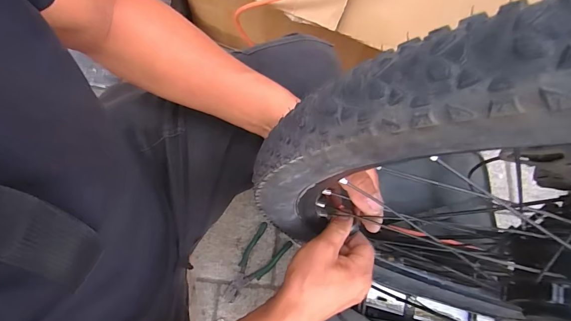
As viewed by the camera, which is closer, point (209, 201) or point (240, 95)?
point (240, 95)

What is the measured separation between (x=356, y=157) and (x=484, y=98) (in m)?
0.070

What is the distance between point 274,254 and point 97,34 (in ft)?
2.115

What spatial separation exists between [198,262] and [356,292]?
21.96 inches

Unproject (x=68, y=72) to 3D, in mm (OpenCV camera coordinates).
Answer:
(-156, -63, 244)

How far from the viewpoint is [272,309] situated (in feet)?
1.123

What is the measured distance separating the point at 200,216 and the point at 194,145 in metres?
0.102

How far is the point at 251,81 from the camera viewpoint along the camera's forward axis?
0.360 metres

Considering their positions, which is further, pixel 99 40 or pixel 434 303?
pixel 434 303

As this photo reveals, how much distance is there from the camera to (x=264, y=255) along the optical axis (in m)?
0.845

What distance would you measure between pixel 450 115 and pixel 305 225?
12.11 inches

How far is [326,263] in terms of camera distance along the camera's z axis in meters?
0.366

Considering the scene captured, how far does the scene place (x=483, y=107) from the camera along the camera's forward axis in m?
0.118

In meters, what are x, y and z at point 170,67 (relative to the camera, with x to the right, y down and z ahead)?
(-0.119, -0.096, 0.355)

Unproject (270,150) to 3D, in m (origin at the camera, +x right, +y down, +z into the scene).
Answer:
(-0.011, -0.007, 0.240)

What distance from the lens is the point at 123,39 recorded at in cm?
33.9

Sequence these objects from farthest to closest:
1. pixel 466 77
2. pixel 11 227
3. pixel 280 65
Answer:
pixel 280 65 > pixel 11 227 > pixel 466 77

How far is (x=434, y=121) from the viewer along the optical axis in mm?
131

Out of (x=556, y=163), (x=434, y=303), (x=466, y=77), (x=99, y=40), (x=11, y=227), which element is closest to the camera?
(x=466, y=77)

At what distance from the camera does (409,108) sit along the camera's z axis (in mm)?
138

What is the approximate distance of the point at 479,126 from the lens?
0.125 m

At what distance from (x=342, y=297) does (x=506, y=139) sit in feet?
0.911

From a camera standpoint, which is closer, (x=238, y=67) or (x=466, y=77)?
(x=466, y=77)
